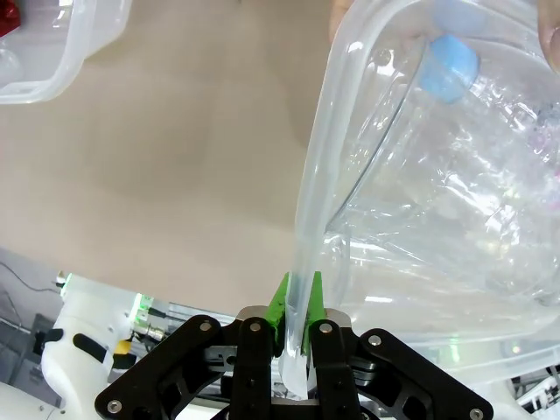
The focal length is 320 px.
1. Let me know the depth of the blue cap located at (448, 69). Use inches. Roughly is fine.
That's 7 inches.
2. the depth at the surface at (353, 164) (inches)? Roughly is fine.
9 inches, roughly.
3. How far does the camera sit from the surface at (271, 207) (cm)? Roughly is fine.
29 centimetres, roughly.
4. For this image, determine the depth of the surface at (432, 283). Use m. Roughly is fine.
Looks like 0.28 metres.
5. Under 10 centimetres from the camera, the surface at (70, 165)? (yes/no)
no
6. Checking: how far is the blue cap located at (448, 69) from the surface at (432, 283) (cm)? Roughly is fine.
About 19 centimetres, straight-line.
